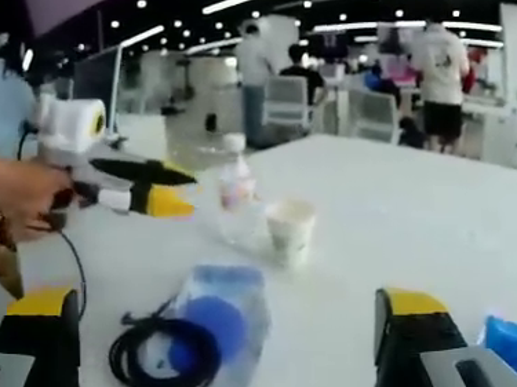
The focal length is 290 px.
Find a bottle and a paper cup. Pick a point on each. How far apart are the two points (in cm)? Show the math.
Bottle: pixel (239, 207), depth ≈ 45.0 cm
Paper cup: pixel (291, 216), depth ≈ 40.3 cm
Gap across the image ≈ 7.2 cm
Depth gap = 45.0 - 40.3 = 4.7 cm
Straight-line distance = √(gap across the image² + depth gap²) = √(7.2² + 4.7²) = 8.6 cm
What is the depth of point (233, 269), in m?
0.369
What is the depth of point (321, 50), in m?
3.306
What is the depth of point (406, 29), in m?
2.511
